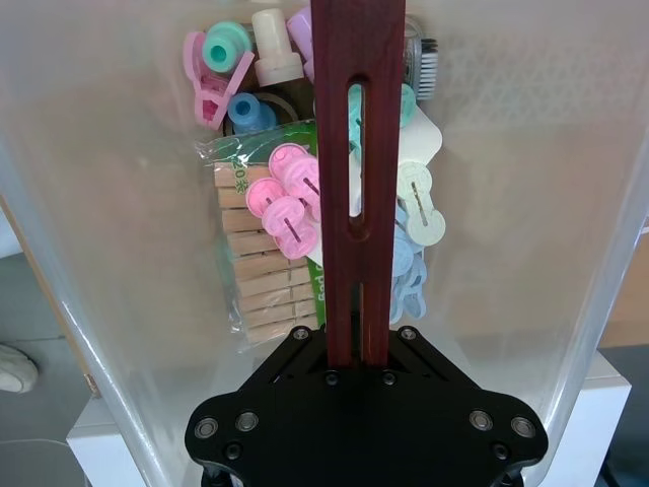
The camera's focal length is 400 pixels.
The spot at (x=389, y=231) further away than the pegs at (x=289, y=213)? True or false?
False
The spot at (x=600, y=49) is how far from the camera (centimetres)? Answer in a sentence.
It's about 24.7 centimeters away.
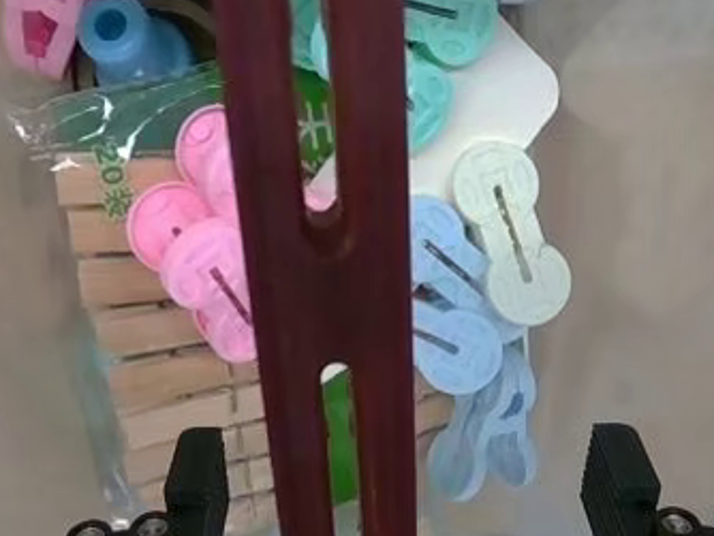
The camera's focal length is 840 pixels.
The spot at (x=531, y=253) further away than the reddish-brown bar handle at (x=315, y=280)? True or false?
True
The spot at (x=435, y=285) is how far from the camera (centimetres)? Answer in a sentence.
It's about 24.8 centimeters away.
